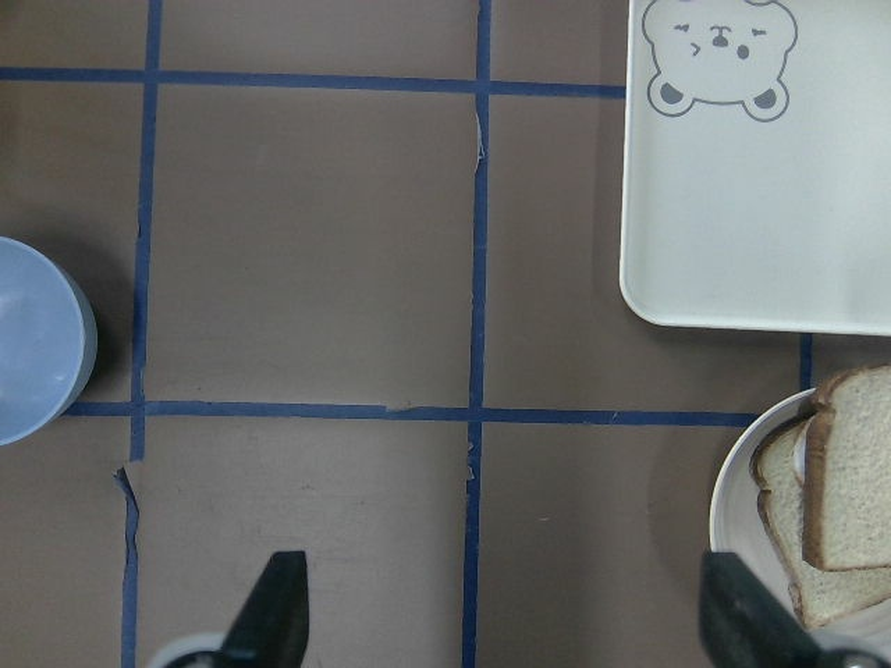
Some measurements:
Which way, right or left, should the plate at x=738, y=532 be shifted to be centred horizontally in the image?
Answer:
Left
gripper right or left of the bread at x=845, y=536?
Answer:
Left
